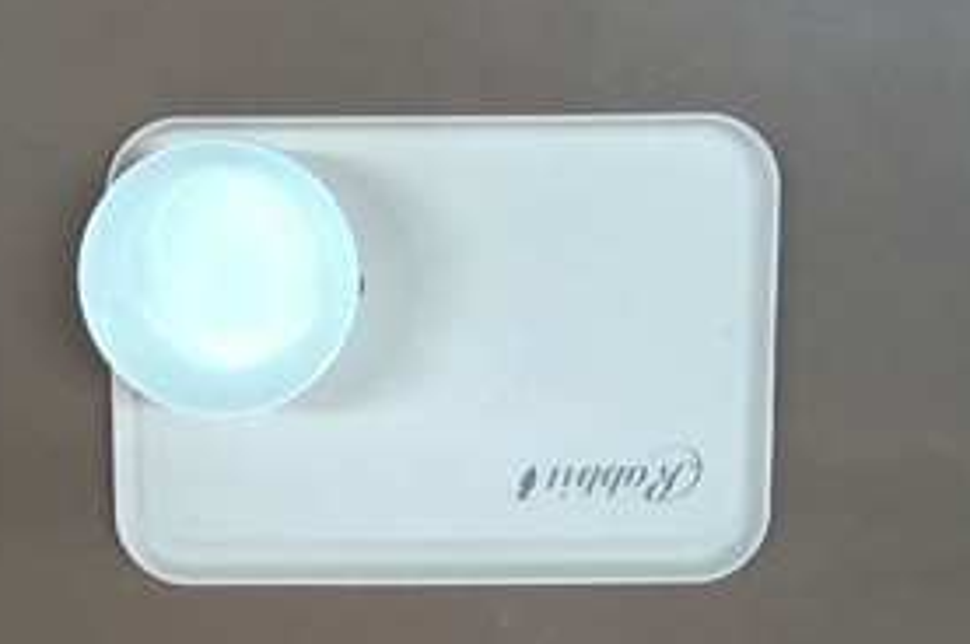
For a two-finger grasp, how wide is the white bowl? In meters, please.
0.121

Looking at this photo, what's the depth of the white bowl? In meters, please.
0.611

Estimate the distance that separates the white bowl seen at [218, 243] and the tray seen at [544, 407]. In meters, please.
0.171

